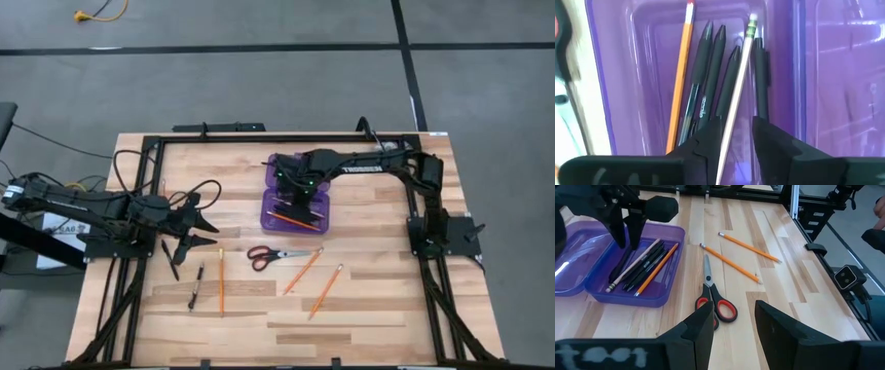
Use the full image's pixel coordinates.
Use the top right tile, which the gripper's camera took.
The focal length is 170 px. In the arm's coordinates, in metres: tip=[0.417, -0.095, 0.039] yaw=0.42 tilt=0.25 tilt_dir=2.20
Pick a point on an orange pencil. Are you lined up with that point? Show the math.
Orange pencil: at (680, 77)
Spot straight below the gripper: (734, 109)
Error right in the image ≈ -0.047 m
Error up in the image ≈ 0.029 m
Image right, in the arm's axes = (cos(yaw), sin(yaw)) = (cos(0.42), sin(0.42)) = (0.913, 0.408)
Image up, in the arm's axes = (-sin(yaw), cos(yaw)) = (-0.408, 0.913)
Move = error right × image right + error up × image up = -0.047 × (0.913, 0.408) + 0.029 × (-0.408, 0.913) = (-0.055, 0.007) m
Goal = tip + move = (0.417, -0.095) + (-0.055, 0.007) = (0.362, -0.088) m
Distance to move = √((-0.055)² + 0.007²) = 0.055 m
Lined up (within 0.02 m)? 0.055 ≥ 0.02, so no
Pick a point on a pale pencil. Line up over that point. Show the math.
Pale pencil: at (736, 97)
Spot straight below the gripper: (734, 109)
Error right in the image ≈ 0.002 m
Error up in the image ≈ 0.011 m
Image right, in the arm's axes = (cos(yaw), sin(yaw)) = (cos(0.42), sin(0.42)) = (0.913, 0.408)
Image up, in the arm's axes = (-sin(yaw), cos(yaw)) = (-0.408, 0.913)
Move = error right × image right + error up × image up = 0.002 × (0.913, 0.408) + 0.011 × (-0.408, 0.913) = (-0.003, 0.011) m
Goal = tip + move = (0.417, -0.095) + (-0.003, 0.011) = (0.414, -0.084) m
Distance to move = √((-0.003)² + 0.011²) = 0.011 m
Lined up already (within 0.02 m)? 0.011 < 0.02, so yes
